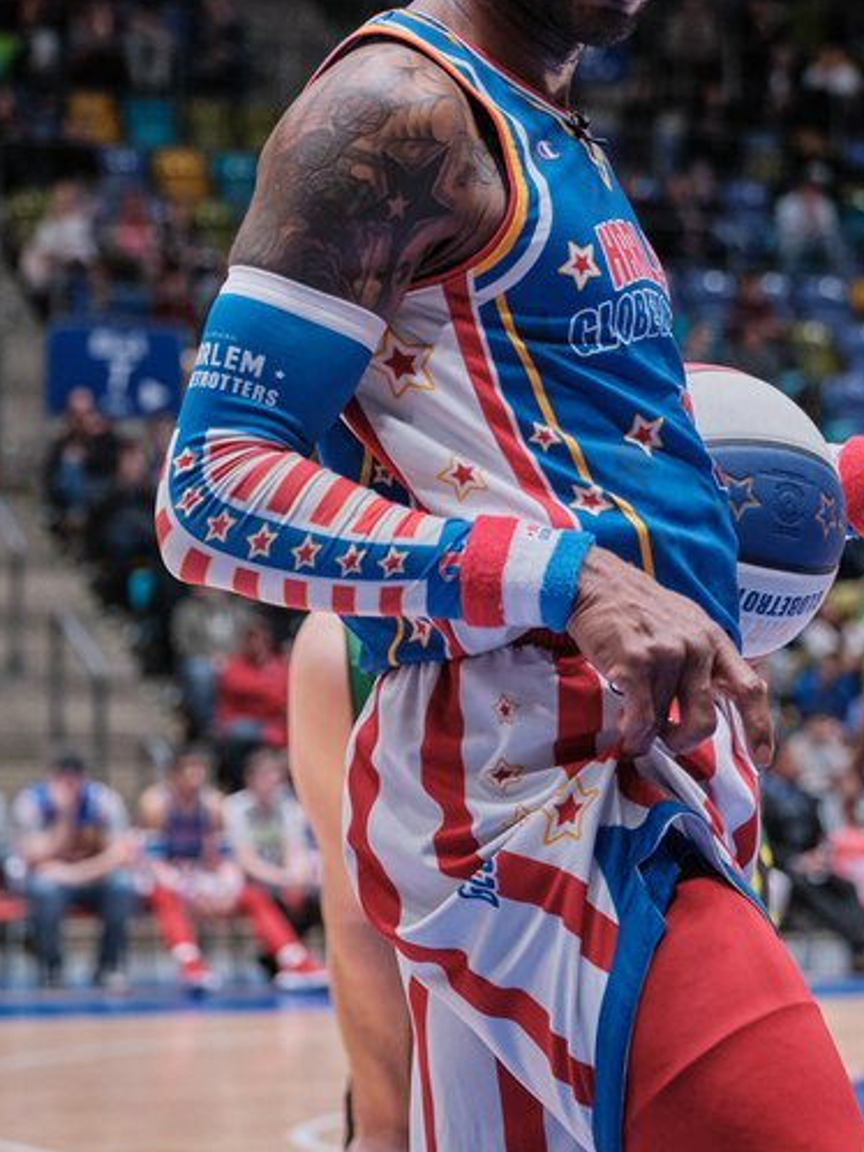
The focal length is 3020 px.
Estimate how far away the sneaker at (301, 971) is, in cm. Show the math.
Opposite edges: (274, 978), (328, 978)
True size across the line of sight ≈ 24.6 cm
Size in pixels = 328 − 274 = 54 px
Depth = focal length × true size / size in pixels = 3020 × 24.6 / 54 = 1375.8 cm
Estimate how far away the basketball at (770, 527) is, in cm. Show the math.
Opposite edges: (712, 364), (774, 654)
True size across the line of sight ≈ 30.3 cm
Size in pixels = √((774 − 712)² + (654 − 364)²) = 297 px
Depth = focal length × true size / size in pixels = 3020 × 30.3 / 297 = 308.1 cm
